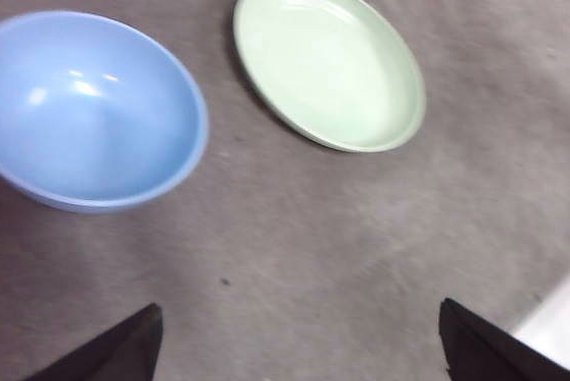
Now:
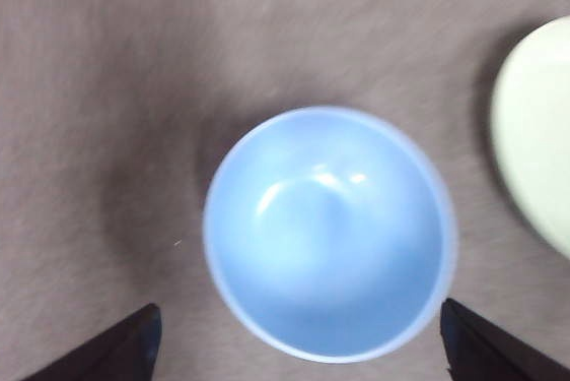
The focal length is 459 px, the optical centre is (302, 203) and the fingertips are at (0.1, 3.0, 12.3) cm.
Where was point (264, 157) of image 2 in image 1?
[14, 61]
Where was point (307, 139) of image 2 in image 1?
[58, 44]
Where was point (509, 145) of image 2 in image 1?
[252, 61]
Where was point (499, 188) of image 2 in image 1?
[259, 104]
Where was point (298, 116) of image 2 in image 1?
[46, 18]
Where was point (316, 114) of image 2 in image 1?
[64, 16]
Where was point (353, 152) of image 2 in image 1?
[106, 55]
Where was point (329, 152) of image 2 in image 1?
[82, 58]
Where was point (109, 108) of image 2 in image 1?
out of view
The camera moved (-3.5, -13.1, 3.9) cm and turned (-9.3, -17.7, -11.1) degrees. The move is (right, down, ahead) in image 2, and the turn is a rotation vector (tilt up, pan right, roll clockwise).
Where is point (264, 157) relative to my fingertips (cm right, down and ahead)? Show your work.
Match in image 1: (14, 61)
Lens distortion: small
Corrected for the turn = (14, 61) rotated by (9.3, 17.7, 11.1) degrees = (207, -40)
Parallax in y = -40 - 157 = -197 px
Pixels from centre = -40 - 203 = -243 px
Depth = (focal length * move down - pixels from centre * move ahead) / parallax = (459 * (-13.1) - (-243) * 3.9) / (-197) = (-6012.9 - (-947.7)) / (-197) = -5065.2 / (-197) = 25.7 cm
Right of the camera = (x - centre x) * depth / focal length = (264 - 302) * 25.7 / 459 = -2.1 cm
Down from the camera = (y - centre y) * depth / focal length = (157 - 203) * 25.7 / 459 = -2.6 cm
Offset = (right, down, depth) - fingertips = (-2.1, -2.6, 25.7) - (0.1, 3.0, 12.3) = (-2.2, -5.6, 13.4) cm
Between the fingers? no
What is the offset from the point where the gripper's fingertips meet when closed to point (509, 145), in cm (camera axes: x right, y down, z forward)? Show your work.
Match in image 1: (252, 61)
Lens distortion: small
Corrected for the turn = (252, 61) rotated by (9.3, 17.7, 11.1) degrees = (435, -24)
Parallax in y = -24 - 145 = -169 px
Pixels from centre = -24 - 203 = -227 px
Depth = (focal length * move down - pixels from centre * move ahead) / parallax = (459 * (-13.1) - (-227) * 3.9) / (-169) = (-6012.9 - (-885.3)) / (-169) = -5127.6 / (-169) = 30.3 cm
Right of the camera ~ 13.5 cm
Down from the camera ~ -3.8 cm
Offset = (right, down, depth) - fingertips = (13.5, -3.8, 30.3) - (0.1, 3.0, 12.3) = (13.4, -6.8, 18.0) cm
Between the fingers? no
